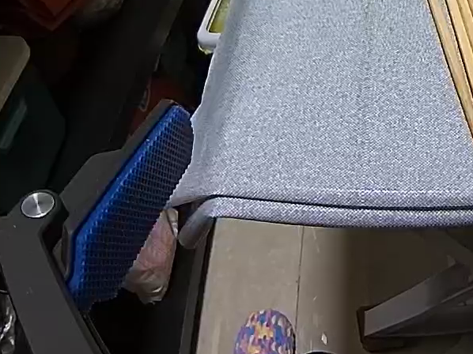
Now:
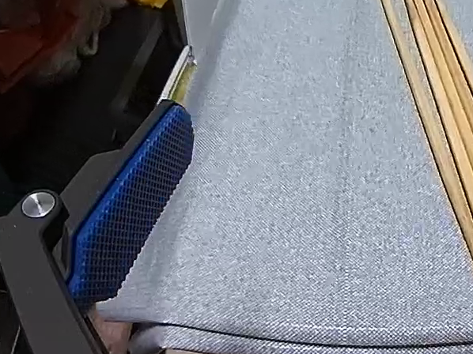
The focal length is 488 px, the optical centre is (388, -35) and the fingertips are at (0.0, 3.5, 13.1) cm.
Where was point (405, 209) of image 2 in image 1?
[417, 94]
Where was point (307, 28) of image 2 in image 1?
out of view
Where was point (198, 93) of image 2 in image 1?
[239, 8]
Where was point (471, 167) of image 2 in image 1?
out of view
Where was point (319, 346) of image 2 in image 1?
[342, 207]
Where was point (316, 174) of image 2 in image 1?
[343, 66]
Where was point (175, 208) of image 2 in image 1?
[222, 102]
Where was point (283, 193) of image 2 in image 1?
[314, 83]
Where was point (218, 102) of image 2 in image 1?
[258, 11]
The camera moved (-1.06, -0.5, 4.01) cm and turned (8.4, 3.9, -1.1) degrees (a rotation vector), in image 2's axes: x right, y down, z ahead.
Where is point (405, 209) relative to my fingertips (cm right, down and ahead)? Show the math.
Same point in image 1: (417, 94)
Lens distortion: too large to triangulate
Depth by eye ~ 19.7 cm
Right of the camera ~ 0.8 cm
Down from the camera ~ 10.9 cm
From the fingertips = (right, down, depth) - fingertips = (0.8, 10.9, 19.7) - (0.0, 3.5, 13.1) = (0.8, 7.4, 6.6) cm
Between the fingers? no
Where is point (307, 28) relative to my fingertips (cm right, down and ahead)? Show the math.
Same point in image 1: out of view, so can't triangulate
Depth by eye ~ 32.2 cm
Right of the camera ~ -5.4 cm
Down from the camera ~ 4.3 cm
From the fingertips = (right, down, depth) - fingertips = (-5.4, 4.3, 32.2) - (0.0, 3.5, 13.1) = (-5.4, 0.8, 19.1) cm
Between the fingers? no
